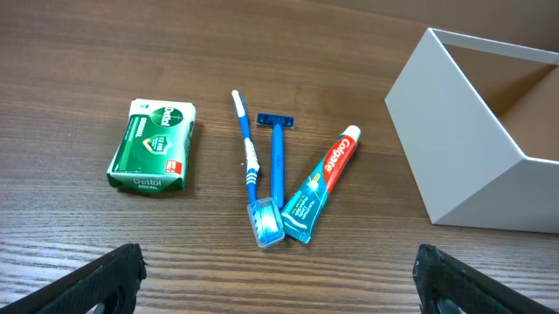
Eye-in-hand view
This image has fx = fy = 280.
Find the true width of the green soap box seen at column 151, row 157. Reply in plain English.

Roughly 5.2 cm.

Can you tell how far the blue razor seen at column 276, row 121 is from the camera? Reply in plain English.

Around 30.1 cm.

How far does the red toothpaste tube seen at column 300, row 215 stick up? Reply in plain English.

It's 2.1 cm tall.

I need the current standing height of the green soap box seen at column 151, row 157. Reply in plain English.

It's 2.9 cm tall.

